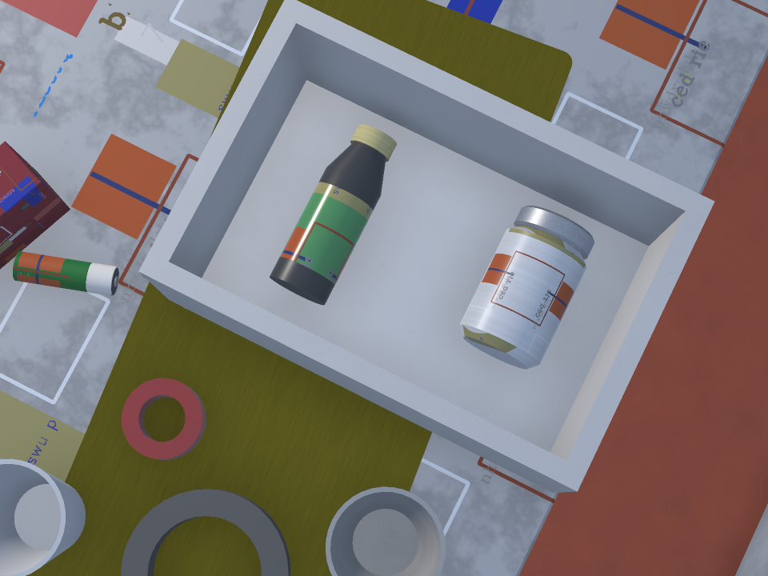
(1) what's the real distance the cup at pixel column 35, row 517 to the roll of tape at pixel column 140, row 406
Use a full sentence.
Solution: The real-world distance between the cup at pixel column 35, row 517 and the roll of tape at pixel column 140, row 406 is approximately 10.5 cm.
(2) What is the length of the bottle at its widest or tallest, whichever is longer? Use a full sentence.
Solution: The estimate for the length of the bottle is 12.7 cm.
(3) What width must the gripper clear to close on the battery? Use a full sentence.
Solution: Side to side, the width of the battery is about 2.0 cm.
(4) What's the z-distance of the roll of tape at pixel column 140, row 406 from the camera? Use a full sentence.
Solution: The camera's distance to the roll of tape at pixel column 140, row 406 comes out to 91.5 cm.
